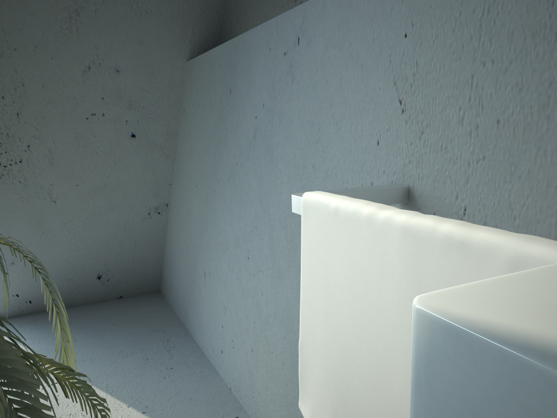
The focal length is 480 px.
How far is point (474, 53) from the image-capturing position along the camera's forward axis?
0.65 meters

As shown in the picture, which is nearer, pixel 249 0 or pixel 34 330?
pixel 249 0

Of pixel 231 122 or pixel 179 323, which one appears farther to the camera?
pixel 179 323

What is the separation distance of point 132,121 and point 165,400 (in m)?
1.10

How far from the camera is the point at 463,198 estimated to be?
69 cm

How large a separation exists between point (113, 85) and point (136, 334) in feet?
3.84

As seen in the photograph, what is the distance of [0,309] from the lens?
251 cm

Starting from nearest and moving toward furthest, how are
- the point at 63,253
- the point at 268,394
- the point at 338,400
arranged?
the point at 338,400
the point at 268,394
the point at 63,253

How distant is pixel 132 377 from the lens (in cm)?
191

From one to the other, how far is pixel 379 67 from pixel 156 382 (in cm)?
153

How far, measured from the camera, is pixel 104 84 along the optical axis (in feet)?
6.05

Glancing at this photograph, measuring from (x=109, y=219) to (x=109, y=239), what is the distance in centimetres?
15

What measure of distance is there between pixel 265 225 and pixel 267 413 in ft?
1.96

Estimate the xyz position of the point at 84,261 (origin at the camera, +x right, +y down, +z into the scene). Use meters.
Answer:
(-1.00, 0.27, 2.50)

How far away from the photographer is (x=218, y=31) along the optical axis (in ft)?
6.10

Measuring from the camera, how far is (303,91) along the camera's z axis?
1.08 m

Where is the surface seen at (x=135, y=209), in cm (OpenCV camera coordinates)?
(-70, 0, 237)

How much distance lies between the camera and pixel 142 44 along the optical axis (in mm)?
1788

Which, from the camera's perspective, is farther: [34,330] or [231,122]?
[34,330]

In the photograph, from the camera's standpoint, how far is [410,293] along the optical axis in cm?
50

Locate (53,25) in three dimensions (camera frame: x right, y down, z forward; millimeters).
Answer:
(-757, -618, 1624)

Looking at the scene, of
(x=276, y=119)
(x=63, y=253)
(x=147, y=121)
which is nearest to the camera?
(x=276, y=119)

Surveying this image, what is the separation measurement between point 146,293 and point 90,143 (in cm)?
118
